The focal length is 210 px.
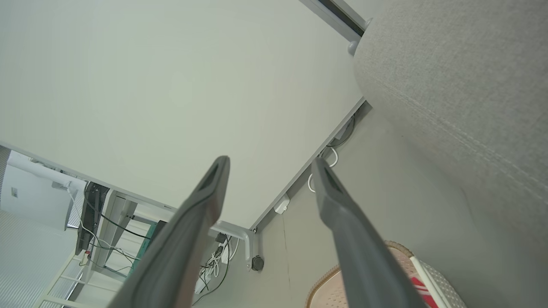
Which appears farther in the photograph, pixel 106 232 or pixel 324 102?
pixel 106 232

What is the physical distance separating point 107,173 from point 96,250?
26.93 inches

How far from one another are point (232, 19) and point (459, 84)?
0.591m

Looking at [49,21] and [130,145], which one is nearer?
[49,21]

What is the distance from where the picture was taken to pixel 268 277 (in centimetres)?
90.1

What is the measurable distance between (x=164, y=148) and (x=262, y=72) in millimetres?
469

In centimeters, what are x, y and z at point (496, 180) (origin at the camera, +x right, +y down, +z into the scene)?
(17.1, 2.1, 15.0)

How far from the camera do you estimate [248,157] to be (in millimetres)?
851

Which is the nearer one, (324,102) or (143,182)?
(324,102)

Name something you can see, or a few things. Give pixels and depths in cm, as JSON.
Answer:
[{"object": "basket", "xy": [321, 286], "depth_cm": 46.2}]

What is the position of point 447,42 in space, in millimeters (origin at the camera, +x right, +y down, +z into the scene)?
(173, -109, 197)

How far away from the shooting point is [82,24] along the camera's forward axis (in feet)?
1.844

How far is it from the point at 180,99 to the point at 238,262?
0.967m

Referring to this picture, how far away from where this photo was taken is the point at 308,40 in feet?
2.082

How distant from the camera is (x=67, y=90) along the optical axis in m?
0.654

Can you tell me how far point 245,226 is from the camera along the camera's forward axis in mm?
1085

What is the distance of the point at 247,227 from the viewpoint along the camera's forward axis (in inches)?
42.91

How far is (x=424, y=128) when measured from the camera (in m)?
0.225
